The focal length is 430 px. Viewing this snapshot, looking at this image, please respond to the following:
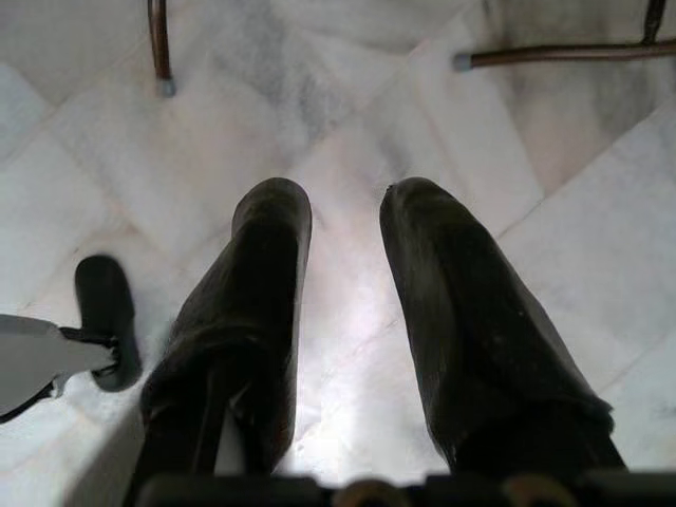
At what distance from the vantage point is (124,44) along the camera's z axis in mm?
608

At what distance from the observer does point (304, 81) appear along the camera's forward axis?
659 millimetres

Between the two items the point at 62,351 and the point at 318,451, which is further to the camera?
the point at 318,451

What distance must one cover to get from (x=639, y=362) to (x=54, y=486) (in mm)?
1000

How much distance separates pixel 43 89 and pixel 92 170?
0.127 meters

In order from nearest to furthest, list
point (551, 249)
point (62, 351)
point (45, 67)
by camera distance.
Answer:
1. point (62, 351)
2. point (45, 67)
3. point (551, 249)

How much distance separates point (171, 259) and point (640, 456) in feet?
3.001

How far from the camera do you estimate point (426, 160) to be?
69.0cm

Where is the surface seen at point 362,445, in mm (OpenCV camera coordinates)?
(47, 314, 676)

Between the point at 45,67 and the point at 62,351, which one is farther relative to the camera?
the point at 45,67

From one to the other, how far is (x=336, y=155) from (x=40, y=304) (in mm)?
476

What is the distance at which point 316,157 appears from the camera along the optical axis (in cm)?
65.6

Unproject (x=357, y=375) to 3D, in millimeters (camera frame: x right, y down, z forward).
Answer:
(38, 201, 671)

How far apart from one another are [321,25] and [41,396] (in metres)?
0.614

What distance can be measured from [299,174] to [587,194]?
532mm

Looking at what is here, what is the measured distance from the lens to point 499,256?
107 millimetres

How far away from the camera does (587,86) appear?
0.779 m

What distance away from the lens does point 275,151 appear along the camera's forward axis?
645 mm

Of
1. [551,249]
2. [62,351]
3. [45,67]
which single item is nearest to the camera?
[62,351]

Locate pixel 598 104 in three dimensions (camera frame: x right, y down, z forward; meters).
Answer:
(0.495, -0.270, 0.784)

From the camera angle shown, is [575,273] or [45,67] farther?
[575,273]

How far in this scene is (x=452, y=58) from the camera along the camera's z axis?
700mm

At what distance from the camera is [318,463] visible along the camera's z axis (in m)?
0.665
